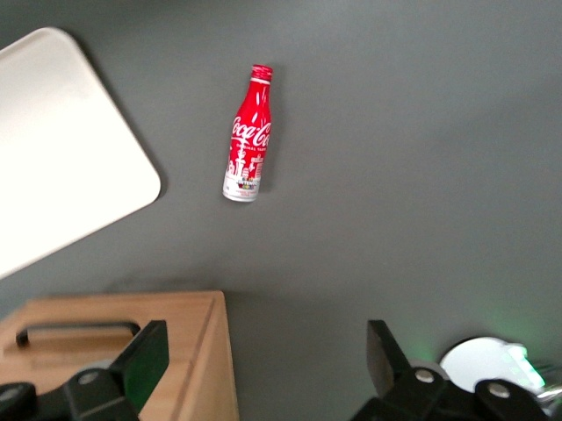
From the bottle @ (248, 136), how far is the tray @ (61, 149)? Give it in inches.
11.3 in
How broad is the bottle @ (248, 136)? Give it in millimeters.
52 mm
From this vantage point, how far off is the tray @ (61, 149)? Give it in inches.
19.5 in
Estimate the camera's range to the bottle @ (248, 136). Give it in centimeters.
44.9 cm
